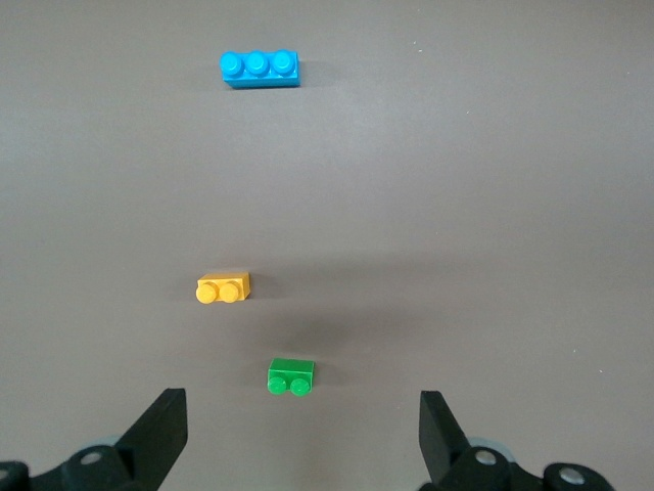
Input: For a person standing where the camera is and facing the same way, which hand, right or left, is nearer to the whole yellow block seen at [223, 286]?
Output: left
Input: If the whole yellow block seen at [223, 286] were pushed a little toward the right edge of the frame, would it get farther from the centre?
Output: no
